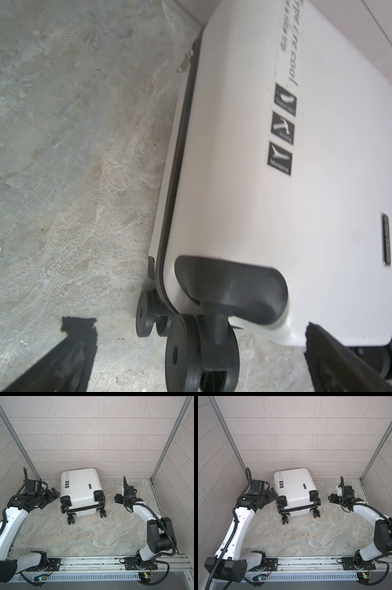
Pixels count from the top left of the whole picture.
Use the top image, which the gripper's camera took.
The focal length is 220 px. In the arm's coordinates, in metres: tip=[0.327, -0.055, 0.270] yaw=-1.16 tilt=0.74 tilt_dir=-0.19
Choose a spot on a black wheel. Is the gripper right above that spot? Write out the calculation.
Black wheel: at (195, 353)
Spot straight below the gripper: (116, 265)
Gap right in the picture ≈ 0.028 m
Gap up in the picture ≈ -0.037 m
Picture right, in the arm's axes = (cos(yaw), sin(yaw)) = (cos(-1.16), sin(-1.16)) = (0.399, -0.917)
Picture up, in the arm's axes = (-sin(yaw), cos(yaw)) = (0.917, 0.399)
Move = gap right × picture right + gap up × picture up = 0.028 × (0.399, -0.917) + (-0.037) × (0.917, 0.399) = (-0.023, -0.040) m
Goal = tip + move = (0.327, -0.055) + (-0.023, -0.040) = (0.304, -0.095) m
Length of the move = √((-0.023)² + (-0.040)²) = 0.046 m
Lined up (within 0.02 m)? 0.046 ≥ 0.02, so no
